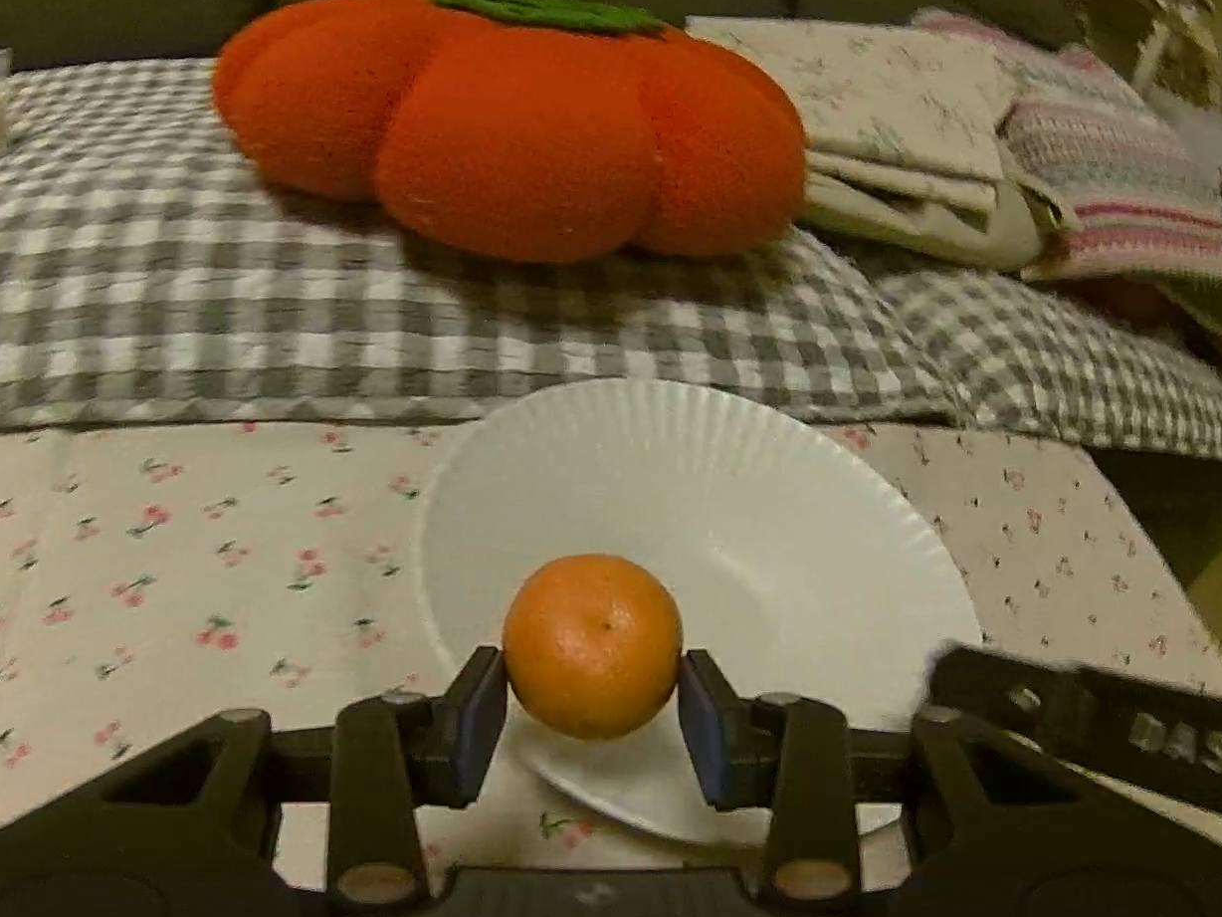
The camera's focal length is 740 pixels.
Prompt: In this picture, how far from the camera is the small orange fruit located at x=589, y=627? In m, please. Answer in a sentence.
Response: The image puts the small orange fruit located at x=589, y=627 at a depth of 0.143 meters.

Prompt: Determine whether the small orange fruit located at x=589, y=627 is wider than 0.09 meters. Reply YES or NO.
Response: NO

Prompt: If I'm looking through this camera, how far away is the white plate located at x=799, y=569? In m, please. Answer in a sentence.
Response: From the viewpoint of this photo, the white plate located at x=799, y=569 is 0.298 meters away.

